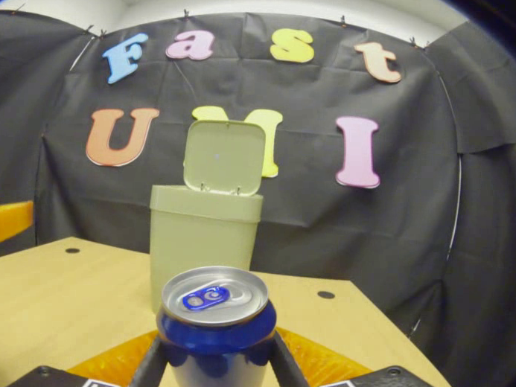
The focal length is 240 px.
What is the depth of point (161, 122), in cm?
85.4
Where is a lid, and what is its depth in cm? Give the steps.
Pixel: (223, 161)
Endpoints: (184, 152), (263, 160)
Size in pixels = √((263 − 184)² + (160 − 152)²) = 79 px
Actual size ≈ 19.1 cm
Distance = focal length × actual size ÷ size in pixels = 240 × 19.1 ÷ 79 = 58.0 cm
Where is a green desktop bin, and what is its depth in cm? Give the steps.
Pixel: (207, 210)
Endpoints: (151, 215), (259, 219)
Size in pixels = √((259 − 151)² + (219 − 215)²) = 108 px
Actual size ≈ 18.6 cm
Distance = focal length × actual size ÷ size in pixels = 240 × 18.6 ÷ 108 = 41.3 cm
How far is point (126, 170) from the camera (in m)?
0.867
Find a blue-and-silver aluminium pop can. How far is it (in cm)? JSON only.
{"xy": [217, 311], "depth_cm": 9.9}
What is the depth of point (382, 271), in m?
0.734
